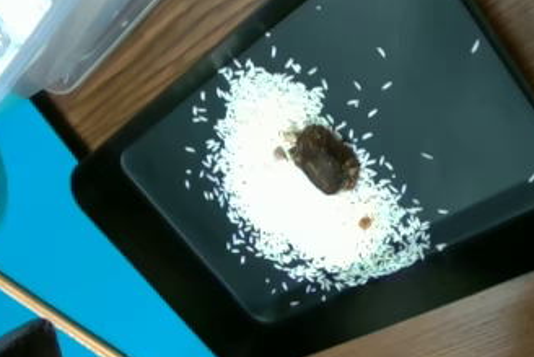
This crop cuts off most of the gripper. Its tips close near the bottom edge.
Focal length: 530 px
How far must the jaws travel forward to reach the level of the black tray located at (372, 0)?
Looks like 0.205 m.
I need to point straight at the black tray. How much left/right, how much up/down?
The offset is 0.029 m right and 0.031 m up.
